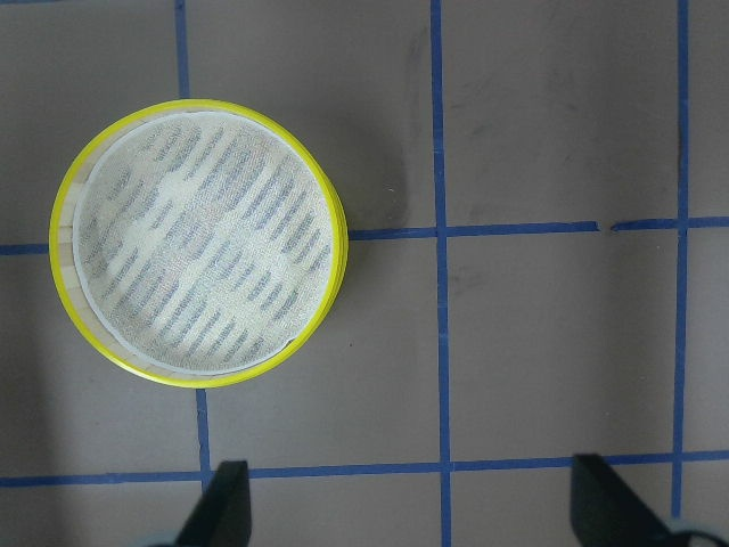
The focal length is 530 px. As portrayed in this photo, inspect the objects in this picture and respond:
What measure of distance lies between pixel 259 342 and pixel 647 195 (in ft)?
1.28

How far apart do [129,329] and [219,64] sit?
0.26 m

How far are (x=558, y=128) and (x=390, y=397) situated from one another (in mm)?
309

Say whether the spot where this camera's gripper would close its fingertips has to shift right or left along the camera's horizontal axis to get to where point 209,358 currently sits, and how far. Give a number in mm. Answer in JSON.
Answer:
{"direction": "left", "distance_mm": 145}

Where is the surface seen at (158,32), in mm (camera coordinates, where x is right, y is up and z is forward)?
(-200, 224, 494)

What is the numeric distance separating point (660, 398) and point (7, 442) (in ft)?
2.17

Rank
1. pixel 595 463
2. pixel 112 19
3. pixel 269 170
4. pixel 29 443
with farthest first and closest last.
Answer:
pixel 29 443 → pixel 112 19 → pixel 269 170 → pixel 595 463

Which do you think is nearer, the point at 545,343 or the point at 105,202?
the point at 105,202

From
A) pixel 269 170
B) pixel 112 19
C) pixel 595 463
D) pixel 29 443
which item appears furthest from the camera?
pixel 29 443

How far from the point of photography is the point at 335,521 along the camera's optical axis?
540 millimetres

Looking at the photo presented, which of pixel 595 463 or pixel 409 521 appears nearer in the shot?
pixel 595 463

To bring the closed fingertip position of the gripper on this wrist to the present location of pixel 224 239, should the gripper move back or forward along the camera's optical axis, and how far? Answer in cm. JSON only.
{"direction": "forward", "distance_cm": 26.7}

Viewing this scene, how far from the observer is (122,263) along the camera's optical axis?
1.396 ft

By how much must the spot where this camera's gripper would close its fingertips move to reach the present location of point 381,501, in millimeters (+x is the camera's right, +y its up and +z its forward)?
(-1, -177, 378)

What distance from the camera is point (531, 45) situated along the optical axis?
1.628 ft

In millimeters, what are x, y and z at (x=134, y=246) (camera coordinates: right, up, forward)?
(-191, 19, 425)

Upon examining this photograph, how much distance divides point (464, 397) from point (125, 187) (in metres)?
0.36

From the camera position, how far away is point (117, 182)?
1.376 ft

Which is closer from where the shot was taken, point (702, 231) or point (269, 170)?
point (269, 170)

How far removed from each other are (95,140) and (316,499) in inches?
15.43

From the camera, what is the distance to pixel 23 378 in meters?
0.53

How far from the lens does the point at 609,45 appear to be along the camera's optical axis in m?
0.50

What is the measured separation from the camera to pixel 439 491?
537mm

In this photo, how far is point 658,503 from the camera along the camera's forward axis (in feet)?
1.77

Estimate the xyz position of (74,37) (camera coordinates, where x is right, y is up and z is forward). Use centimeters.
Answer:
(-28.0, 22.0, 49.4)

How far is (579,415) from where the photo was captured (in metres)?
0.53

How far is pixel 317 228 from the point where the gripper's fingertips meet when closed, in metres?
0.29
